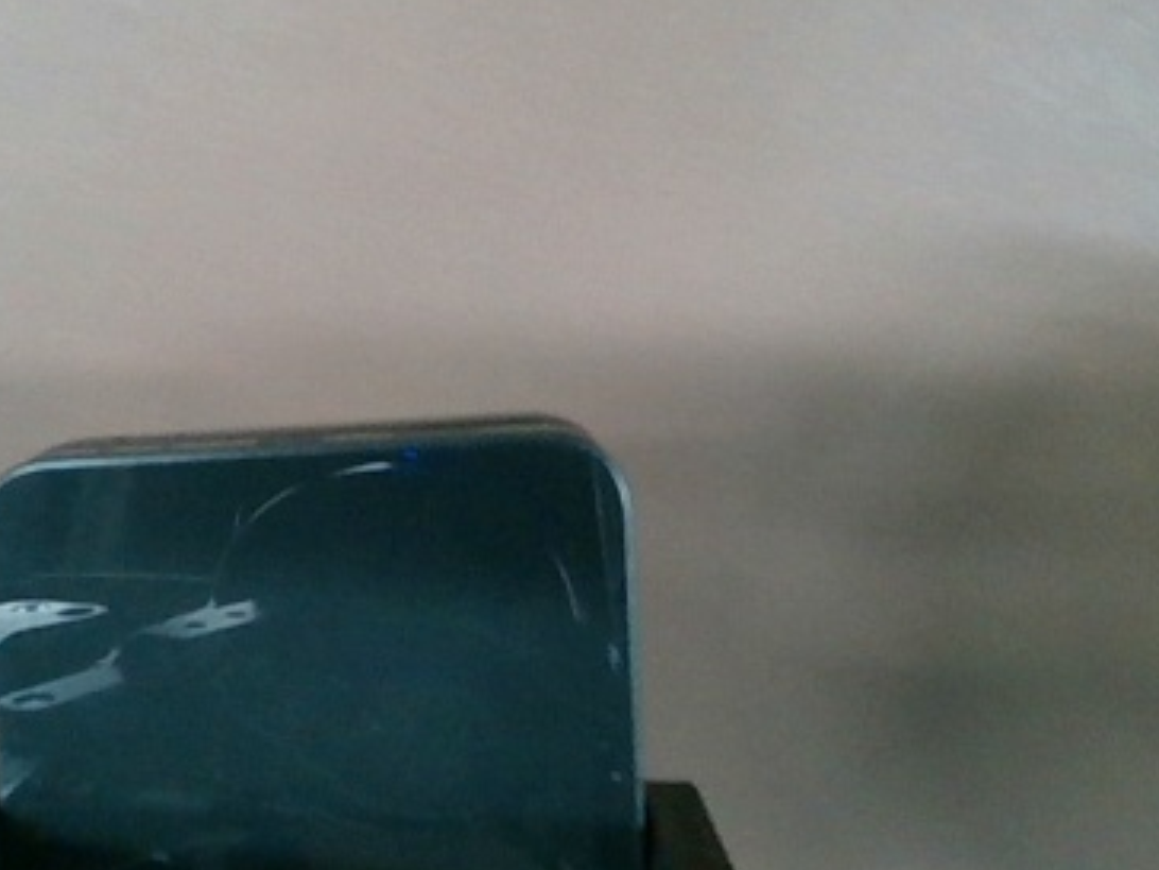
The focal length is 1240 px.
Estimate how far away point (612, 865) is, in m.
0.14
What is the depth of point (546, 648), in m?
0.14
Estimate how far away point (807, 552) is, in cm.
24.4
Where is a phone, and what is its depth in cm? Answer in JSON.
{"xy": [313, 677], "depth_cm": 13.7}
